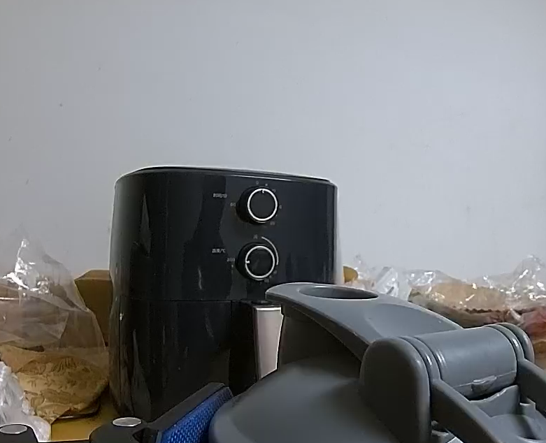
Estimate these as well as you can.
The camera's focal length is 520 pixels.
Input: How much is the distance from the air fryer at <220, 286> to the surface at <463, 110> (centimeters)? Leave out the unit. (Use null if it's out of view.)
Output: 96.4
